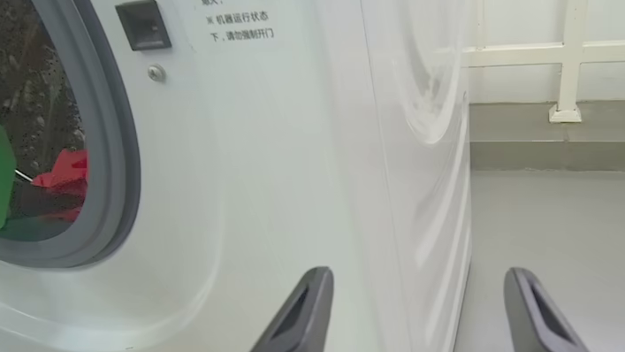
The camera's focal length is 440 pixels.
<question>Let me know the depth of the point at (151, 164).</question>
<answer>26.9 centimeters</answer>
<question>Could you estimate how far the point at (526, 121) is from the camera?</question>
<answer>97.0 centimeters</answer>
<question>Is the point at (553, 168) more distant from the camera than 50 centimeters?</question>
<answer>Yes</answer>
<question>What depth would a depth sensor at the camera report for the point at (76, 1)?</question>
<answer>23.1 centimeters</answer>
<question>Tell me how far into the scene the point at (109, 278) sits, measured from the camera.</question>
<answer>35.4 centimeters</answer>
<question>Does the camera see the point at (98, 142) at a greater distance than the point at (561, 329)?</question>
<answer>Yes</answer>
<question>Between the point at (553, 168) and the point at (526, 121), how far is it?</question>
<answer>14.3 centimeters</answer>
